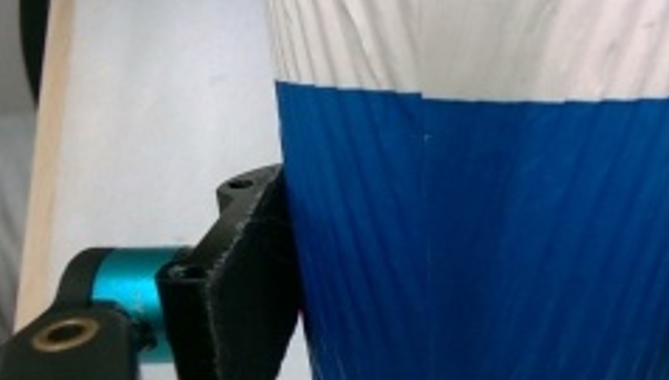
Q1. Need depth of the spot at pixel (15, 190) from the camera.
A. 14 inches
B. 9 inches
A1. A.

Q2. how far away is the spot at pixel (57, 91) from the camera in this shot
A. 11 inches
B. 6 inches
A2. A.

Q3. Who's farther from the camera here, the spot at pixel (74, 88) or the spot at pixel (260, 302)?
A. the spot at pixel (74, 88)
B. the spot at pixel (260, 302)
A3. A.

